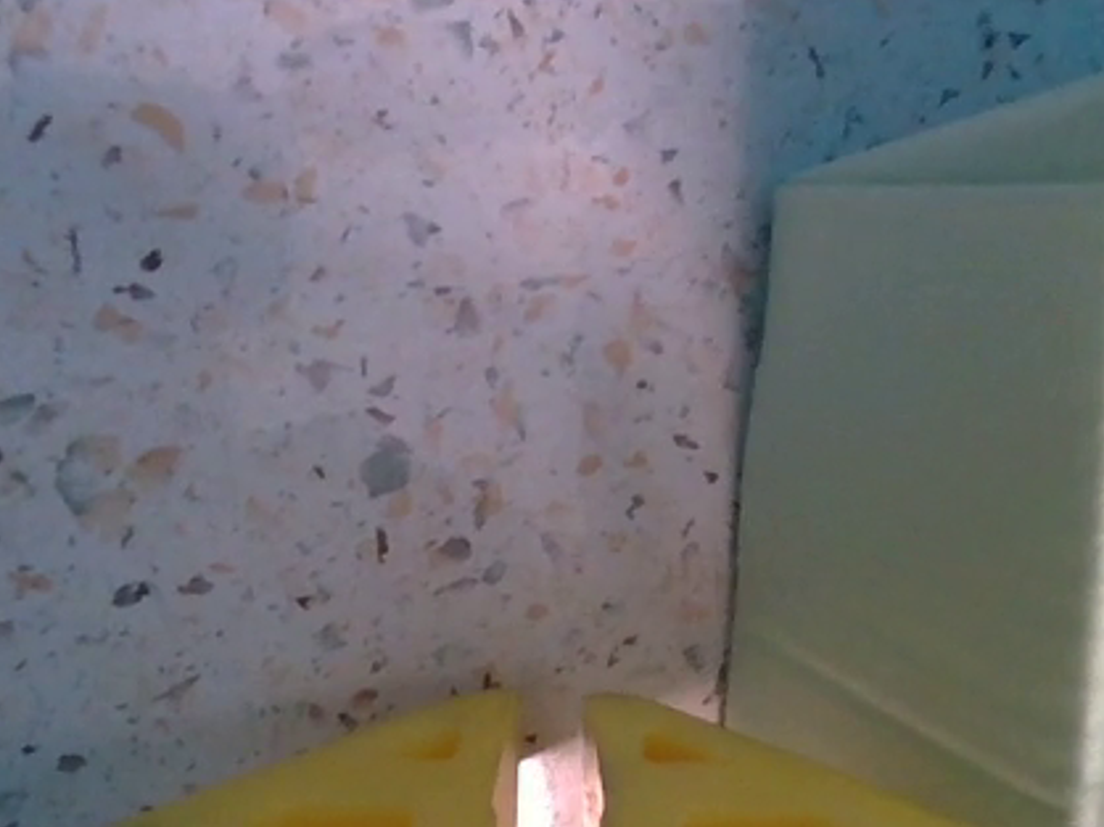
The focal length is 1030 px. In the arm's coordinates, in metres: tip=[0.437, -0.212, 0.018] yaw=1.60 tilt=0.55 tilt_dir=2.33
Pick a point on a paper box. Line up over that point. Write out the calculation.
Paper box: pixel (1070, 400)
Where the gripper would land: (536, 726)
Error right in the image ≈ 0.021 m
Error up in the image ≈ 0.035 m
Image right, in the arm's axes = (cos(yaw), sin(yaw)) = (cos(1.60), sin(1.60)) = (-0.029, 1.000)
Image up, in the arm's axes = (-sin(yaw), cos(yaw)) = (-1.000, -0.029)
Move = error right × image right + error up × image up = 0.021 × (-0.029, 1.000) + 0.035 × (-1.000, -0.029) = (-0.036, 0.020) m
Goal = tip + move = (0.437, -0.212) + (-0.036, 0.020) = (0.401, -0.192) m
Distance to move = √((-0.036)² + 0.020²) = 0.041 m
Lined up to begin with (within 0.02 m)? 0.041 ≥ 0.02, so no
